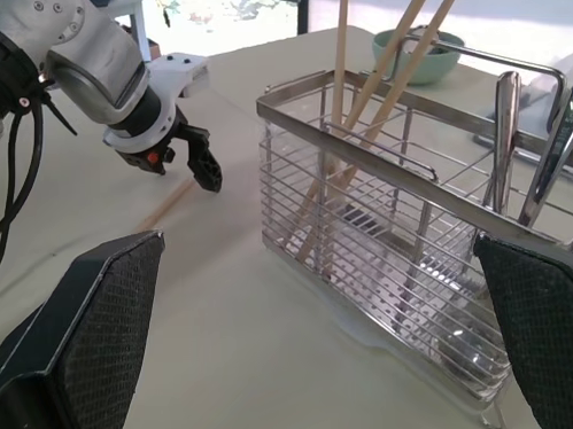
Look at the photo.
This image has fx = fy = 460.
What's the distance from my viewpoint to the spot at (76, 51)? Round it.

30 cm

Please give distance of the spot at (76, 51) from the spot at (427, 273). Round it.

27 cm

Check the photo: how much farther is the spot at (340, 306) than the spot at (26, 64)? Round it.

8 cm

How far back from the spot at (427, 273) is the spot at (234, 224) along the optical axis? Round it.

16 cm

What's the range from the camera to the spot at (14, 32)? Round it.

26 cm

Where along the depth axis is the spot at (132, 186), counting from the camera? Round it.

47 cm

